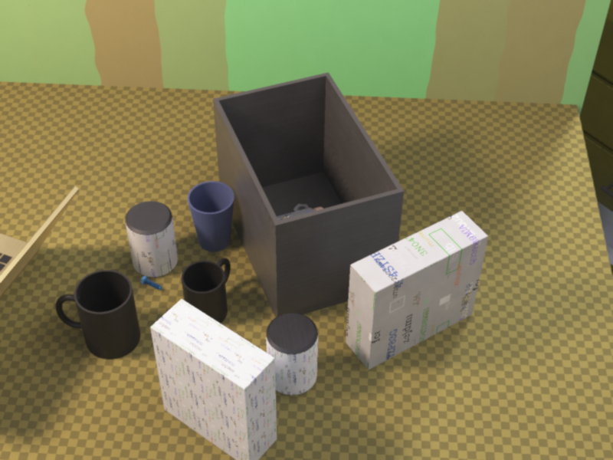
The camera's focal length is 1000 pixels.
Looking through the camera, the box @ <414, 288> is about 4.7 ft away.
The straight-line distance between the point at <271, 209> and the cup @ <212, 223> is 0.7 ft.
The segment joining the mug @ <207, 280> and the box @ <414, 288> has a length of 1.1 ft.
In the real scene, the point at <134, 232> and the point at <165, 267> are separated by 0.3 ft, point to point.
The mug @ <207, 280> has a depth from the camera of 5.2 ft.
